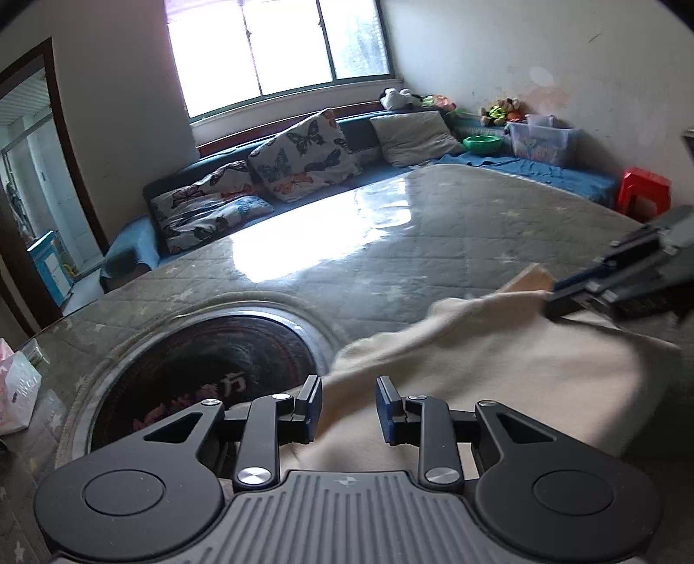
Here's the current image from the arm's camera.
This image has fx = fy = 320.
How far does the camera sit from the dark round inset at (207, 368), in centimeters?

25.2 cm

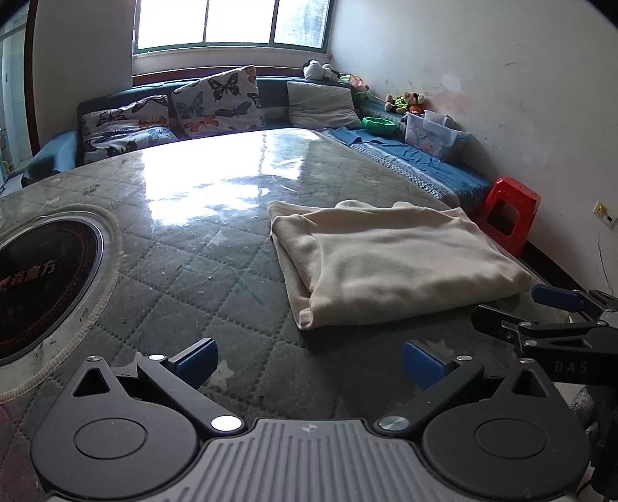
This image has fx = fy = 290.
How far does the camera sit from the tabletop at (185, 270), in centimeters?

23.5 cm

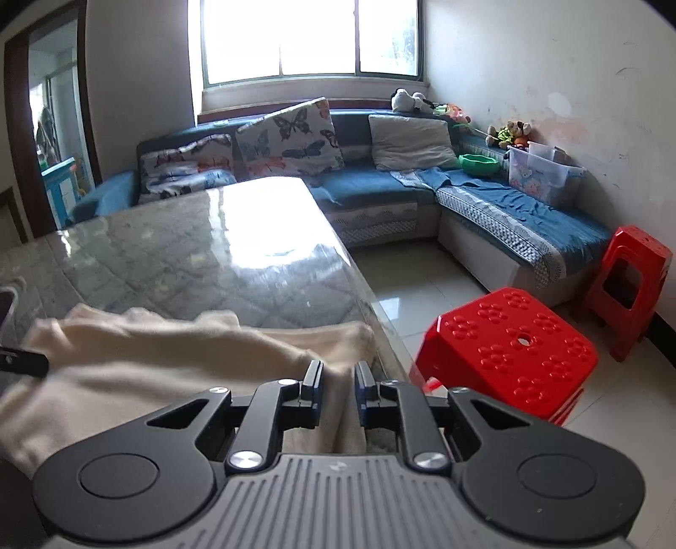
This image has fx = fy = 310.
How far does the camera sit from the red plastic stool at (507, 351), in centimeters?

46.1 cm

